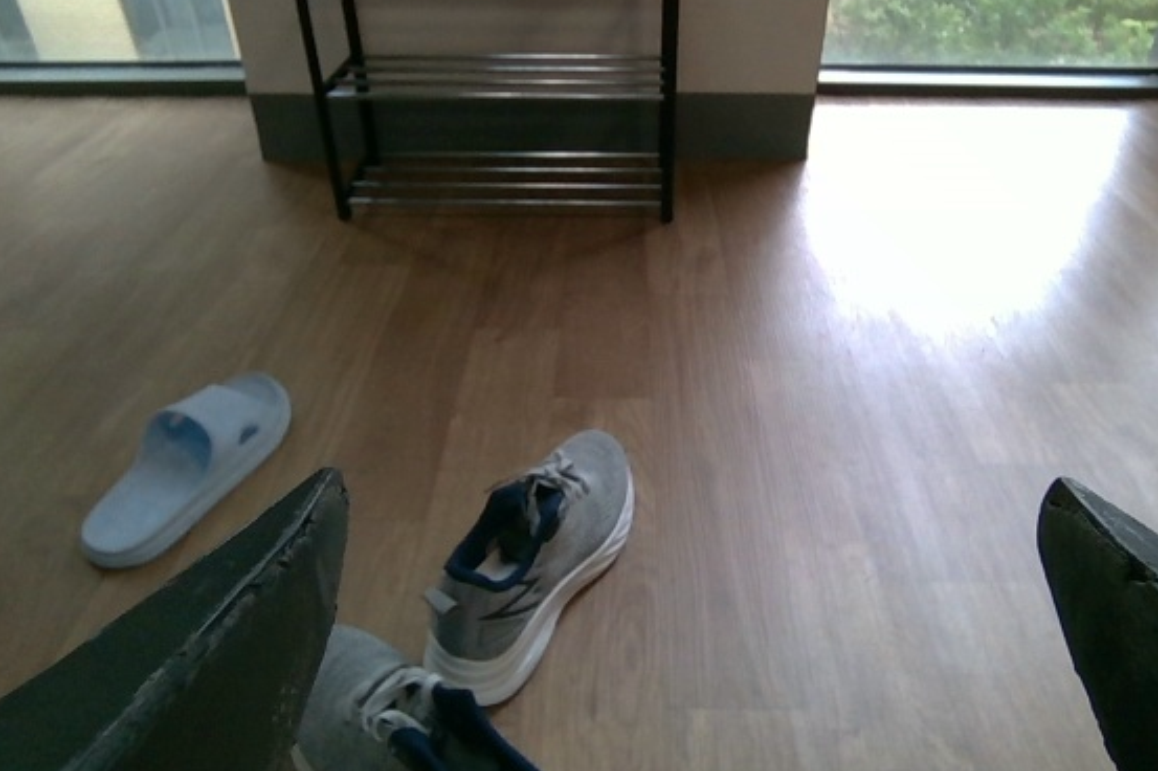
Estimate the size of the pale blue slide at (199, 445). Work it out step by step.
Physical size ≈ 22.5 cm
Opposite edges: (86, 552), (271, 379)
Apparent size = √((271 − 86)² + (552 − 379)²) = 253 px
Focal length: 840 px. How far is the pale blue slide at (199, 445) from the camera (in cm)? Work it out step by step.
Depth = focal length × physical size ÷ apparent size = 840 × 22.5 ÷ 253 = 74.7 cm
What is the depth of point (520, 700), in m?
0.61
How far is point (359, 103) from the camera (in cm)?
132.4
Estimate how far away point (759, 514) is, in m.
0.76
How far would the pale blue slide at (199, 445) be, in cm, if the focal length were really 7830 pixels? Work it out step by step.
Depth = focal length × physical size ÷ apparent size = 7830 × 22.5 ÷ 253 = 696.3 cm
